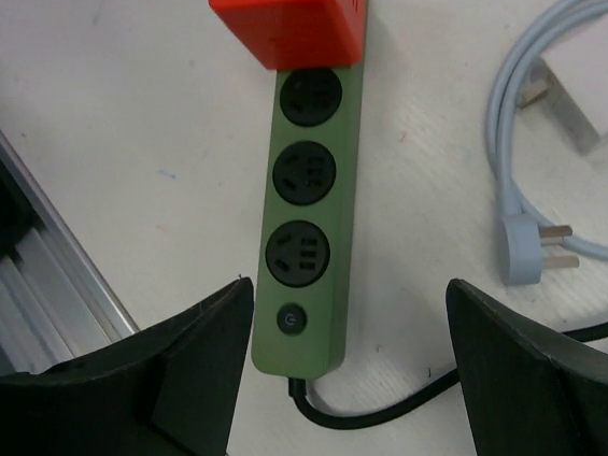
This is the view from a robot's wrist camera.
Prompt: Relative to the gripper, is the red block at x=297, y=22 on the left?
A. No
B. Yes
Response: B

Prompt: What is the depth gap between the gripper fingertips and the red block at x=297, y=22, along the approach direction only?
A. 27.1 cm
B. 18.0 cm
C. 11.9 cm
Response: C

